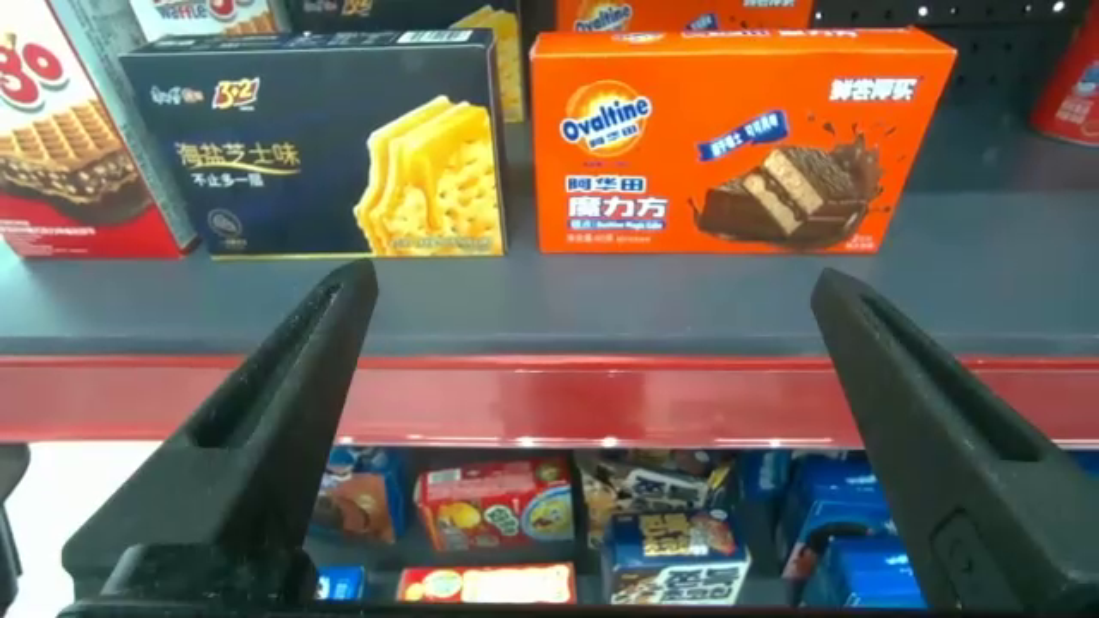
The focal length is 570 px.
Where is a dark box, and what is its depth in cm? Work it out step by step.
Location: (327, 131)
Edge pixels: (162, 150), (502, 141)
Apparent size = sqrt((502 - 162)**2 + (150 - 141)**2) = 340 px
Real size ~ 16.4 cm
Depth = focal length * real size / apparent size = 570 * 16.4 / 340 = 27.5 cm
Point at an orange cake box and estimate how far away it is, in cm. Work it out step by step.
Location: (727, 139)
Edge pixels: (534, 140), (919, 140)
Apparent size = 919 - 534 = 385 px
Real size ~ 17.4 cm
Depth = focal length * real size / apparent size = 570 * 17.4 / 385 = 25.8 cm
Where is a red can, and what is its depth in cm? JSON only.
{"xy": [1067, 112], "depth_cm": 38.7}
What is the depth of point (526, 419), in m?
0.250
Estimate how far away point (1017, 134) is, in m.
0.407
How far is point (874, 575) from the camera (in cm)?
44.7
